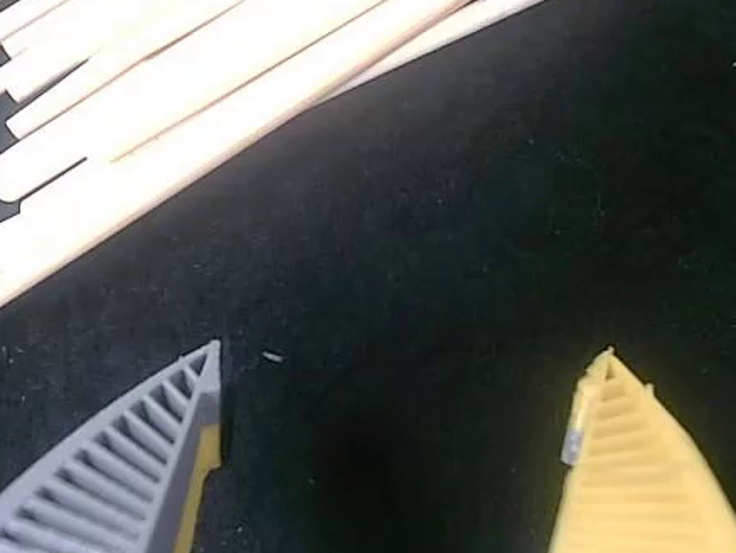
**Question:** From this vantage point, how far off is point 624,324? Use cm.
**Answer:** about 15.2 cm

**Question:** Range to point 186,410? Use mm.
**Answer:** about 105 mm

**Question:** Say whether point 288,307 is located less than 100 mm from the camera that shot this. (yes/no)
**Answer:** no

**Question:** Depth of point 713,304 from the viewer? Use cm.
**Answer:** about 15.3 cm

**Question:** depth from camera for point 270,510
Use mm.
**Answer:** about 146 mm

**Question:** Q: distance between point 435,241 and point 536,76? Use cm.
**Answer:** about 4.3 cm

